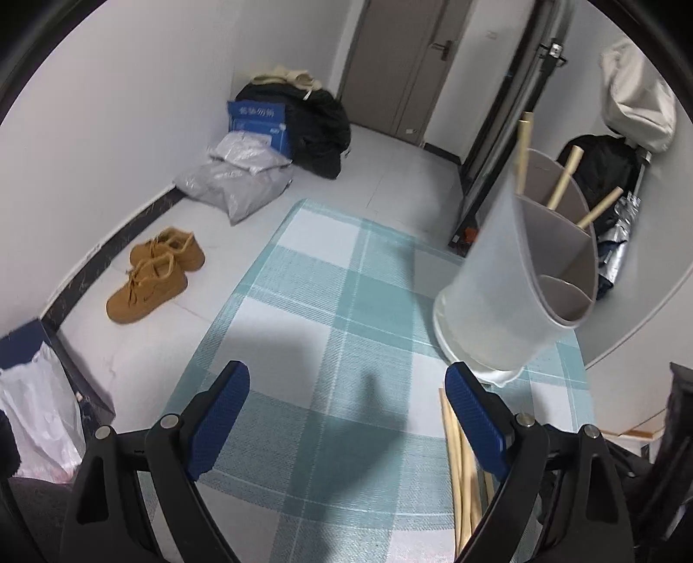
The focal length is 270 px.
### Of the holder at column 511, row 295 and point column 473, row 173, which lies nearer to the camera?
the holder at column 511, row 295

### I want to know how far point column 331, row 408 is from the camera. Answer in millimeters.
roughly 170 mm

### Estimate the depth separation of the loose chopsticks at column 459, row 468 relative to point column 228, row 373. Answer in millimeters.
roughly 60 mm

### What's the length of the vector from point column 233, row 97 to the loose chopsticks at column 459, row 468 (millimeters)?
roughly 1366 mm

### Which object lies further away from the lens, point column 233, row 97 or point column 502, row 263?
point column 233, row 97

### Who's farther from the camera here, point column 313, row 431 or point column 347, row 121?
point column 347, row 121

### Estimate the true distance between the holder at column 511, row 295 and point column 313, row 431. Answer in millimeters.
roughly 155 mm

